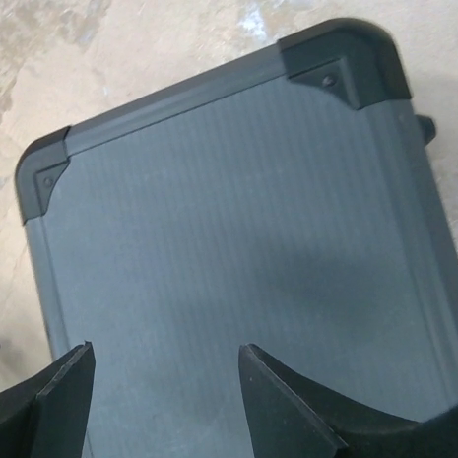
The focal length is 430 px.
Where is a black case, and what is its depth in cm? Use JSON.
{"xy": [233, 211], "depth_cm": 21.3}
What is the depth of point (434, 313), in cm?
17.5
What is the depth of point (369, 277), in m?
0.18
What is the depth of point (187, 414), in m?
0.23
